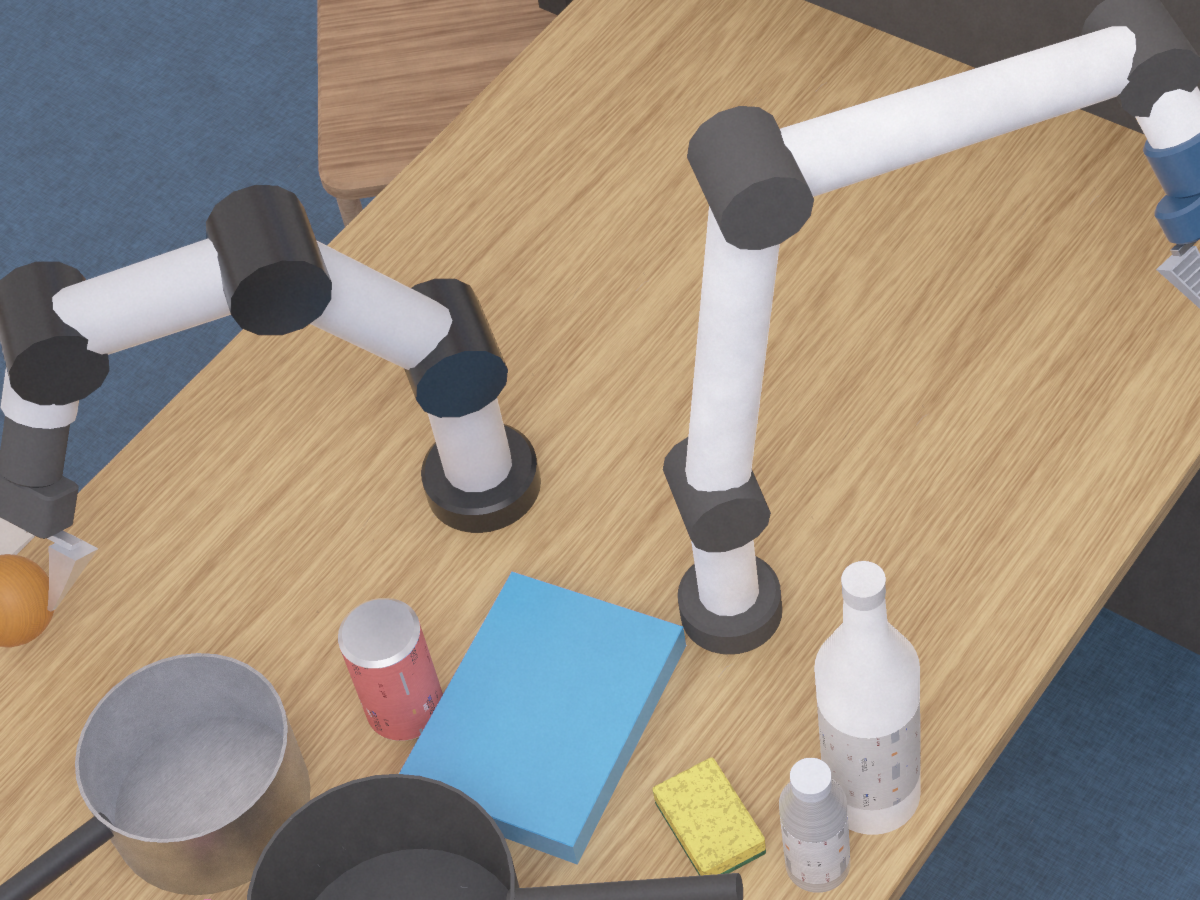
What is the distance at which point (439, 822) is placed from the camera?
175.4cm

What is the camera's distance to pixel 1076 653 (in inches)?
109.72

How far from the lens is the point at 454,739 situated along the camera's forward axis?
5.978 ft

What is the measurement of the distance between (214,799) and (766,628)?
0.474 meters

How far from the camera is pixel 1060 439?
1.972m

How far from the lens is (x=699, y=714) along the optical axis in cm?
184.6

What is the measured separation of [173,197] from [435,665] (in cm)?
172.9

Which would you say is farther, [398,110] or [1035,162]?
[398,110]

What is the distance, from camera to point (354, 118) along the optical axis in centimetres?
284.6

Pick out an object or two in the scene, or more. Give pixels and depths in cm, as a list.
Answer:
- sponge (709,819): 175.8 cm
- pot (181,777): 186.2 cm

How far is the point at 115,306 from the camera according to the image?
1.735 metres

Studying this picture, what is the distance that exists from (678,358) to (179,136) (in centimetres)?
168.1

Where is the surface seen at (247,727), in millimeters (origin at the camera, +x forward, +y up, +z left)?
(1884, -232, 294)

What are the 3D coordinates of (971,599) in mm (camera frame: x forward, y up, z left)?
(1883, -125, -310)

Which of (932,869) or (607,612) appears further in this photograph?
(932,869)

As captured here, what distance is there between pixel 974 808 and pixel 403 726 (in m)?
1.049

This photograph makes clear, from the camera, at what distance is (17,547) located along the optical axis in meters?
2.493

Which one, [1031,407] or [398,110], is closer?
[1031,407]
